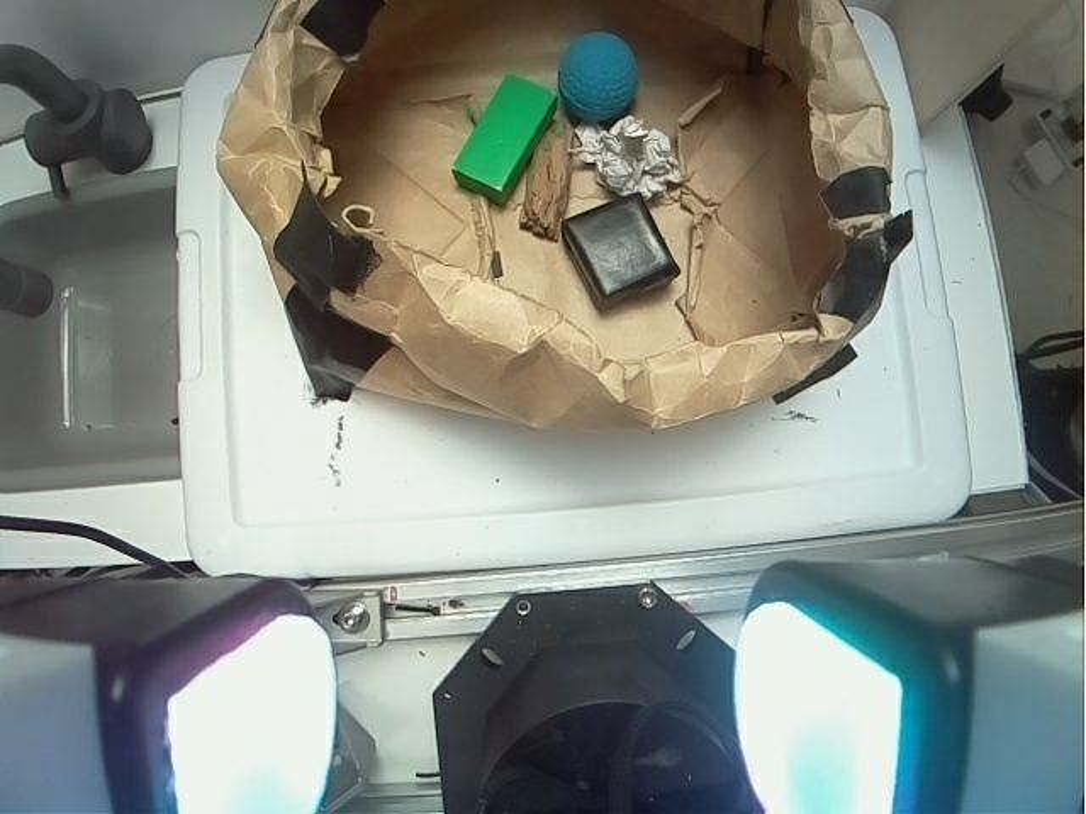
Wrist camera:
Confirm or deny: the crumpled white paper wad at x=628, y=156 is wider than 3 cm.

yep

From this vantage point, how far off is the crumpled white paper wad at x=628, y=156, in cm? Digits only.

28.9

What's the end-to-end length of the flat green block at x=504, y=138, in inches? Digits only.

2.6

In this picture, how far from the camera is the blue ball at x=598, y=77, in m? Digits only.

0.280

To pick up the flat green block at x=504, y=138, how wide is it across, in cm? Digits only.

3.3

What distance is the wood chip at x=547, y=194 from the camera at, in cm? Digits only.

28.9

